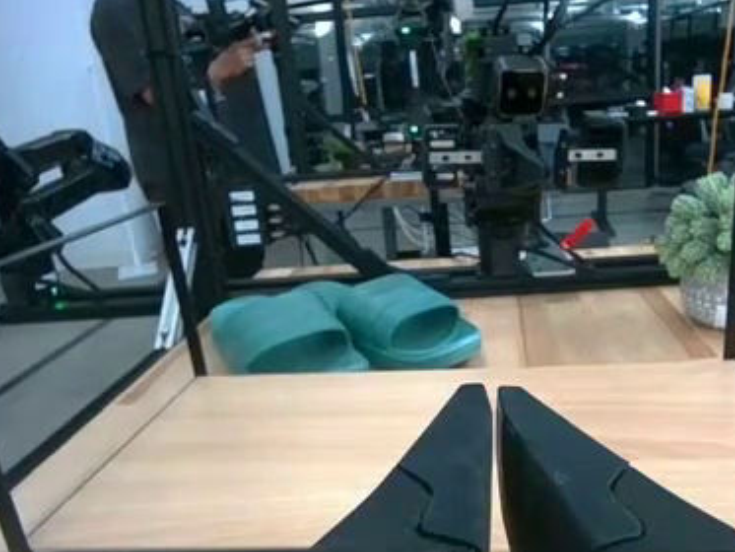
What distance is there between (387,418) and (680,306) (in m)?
0.402

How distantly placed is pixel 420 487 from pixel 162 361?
2.096 ft

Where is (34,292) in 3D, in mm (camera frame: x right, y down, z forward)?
(-415, 22, 858)

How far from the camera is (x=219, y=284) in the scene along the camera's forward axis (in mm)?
807

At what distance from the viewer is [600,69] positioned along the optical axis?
4.208 metres

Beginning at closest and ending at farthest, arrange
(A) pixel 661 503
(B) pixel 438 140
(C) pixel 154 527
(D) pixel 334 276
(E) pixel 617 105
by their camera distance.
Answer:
(A) pixel 661 503 < (C) pixel 154 527 < (B) pixel 438 140 < (D) pixel 334 276 < (E) pixel 617 105

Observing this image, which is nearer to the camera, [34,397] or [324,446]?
[324,446]

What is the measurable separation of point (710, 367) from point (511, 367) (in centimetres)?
18.3

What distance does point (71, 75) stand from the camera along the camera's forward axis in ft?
12.331

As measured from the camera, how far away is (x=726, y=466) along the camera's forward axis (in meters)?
0.310

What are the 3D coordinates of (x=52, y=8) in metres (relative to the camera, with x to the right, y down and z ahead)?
(-1.667, -1.425, 3.690)

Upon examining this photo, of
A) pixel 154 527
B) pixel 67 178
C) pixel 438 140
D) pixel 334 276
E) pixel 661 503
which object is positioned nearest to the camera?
pixel 661 503

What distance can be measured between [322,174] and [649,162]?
10.689 feet

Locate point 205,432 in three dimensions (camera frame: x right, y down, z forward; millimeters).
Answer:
(-107, 106, 442)

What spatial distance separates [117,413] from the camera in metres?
0.568

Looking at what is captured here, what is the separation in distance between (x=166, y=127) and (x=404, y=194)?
3.507 ft

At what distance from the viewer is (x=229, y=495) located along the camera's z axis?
0.368 metres

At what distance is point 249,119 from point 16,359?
58.74 inches

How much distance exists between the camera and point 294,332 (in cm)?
57.4

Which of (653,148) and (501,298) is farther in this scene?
(653,148)

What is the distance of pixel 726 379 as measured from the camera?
397 mm

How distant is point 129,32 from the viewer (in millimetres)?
1886

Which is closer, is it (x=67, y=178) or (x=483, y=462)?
(x=483, y=462)
